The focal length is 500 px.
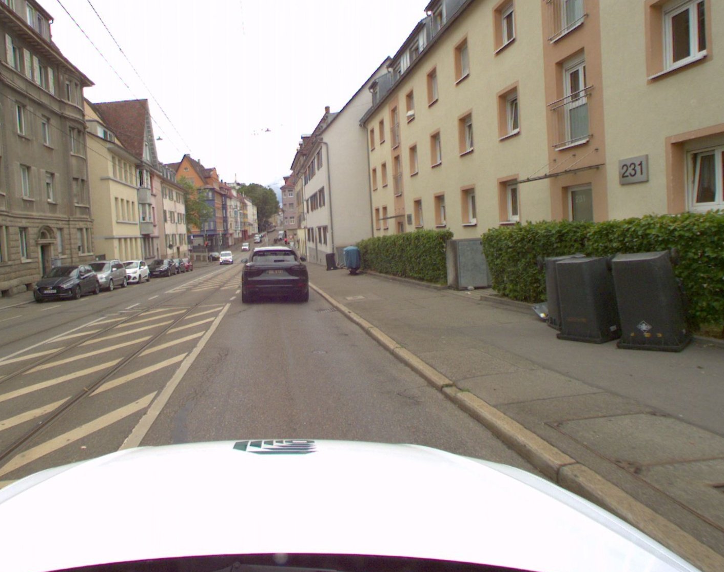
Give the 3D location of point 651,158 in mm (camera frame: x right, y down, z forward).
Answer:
(5345, -2438, 10601)

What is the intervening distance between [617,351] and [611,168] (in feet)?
22.7

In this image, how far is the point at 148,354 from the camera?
7.25m

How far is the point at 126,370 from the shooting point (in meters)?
6.28

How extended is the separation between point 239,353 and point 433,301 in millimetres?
5959

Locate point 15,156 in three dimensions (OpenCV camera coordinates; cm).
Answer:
(-1737, -636, 2182)

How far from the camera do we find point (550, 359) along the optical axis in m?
5.98

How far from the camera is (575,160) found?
12835 mm

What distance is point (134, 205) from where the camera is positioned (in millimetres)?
42360

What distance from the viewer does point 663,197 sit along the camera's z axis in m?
10.5

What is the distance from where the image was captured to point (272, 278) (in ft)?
44.3

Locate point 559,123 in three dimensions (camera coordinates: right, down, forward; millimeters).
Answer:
(4740, -4015, 13309)

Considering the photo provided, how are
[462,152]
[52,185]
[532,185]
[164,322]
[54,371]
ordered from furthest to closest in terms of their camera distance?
1. [52,185]
2. [462,152]
3. [532,185]
4. [164,322]
5. [54,371]

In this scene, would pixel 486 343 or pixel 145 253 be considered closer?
pixel 486 343

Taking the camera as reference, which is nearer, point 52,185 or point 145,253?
point 52,185

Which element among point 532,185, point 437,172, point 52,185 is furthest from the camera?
point 52,185

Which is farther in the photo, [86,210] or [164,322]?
[86,210]

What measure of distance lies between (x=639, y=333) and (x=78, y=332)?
9778 mm

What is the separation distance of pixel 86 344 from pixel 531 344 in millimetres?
7195

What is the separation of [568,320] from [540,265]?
3.78 feet

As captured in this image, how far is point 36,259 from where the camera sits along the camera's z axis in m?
23.7

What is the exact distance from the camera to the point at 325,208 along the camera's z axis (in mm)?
36609

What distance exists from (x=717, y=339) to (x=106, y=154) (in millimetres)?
38374
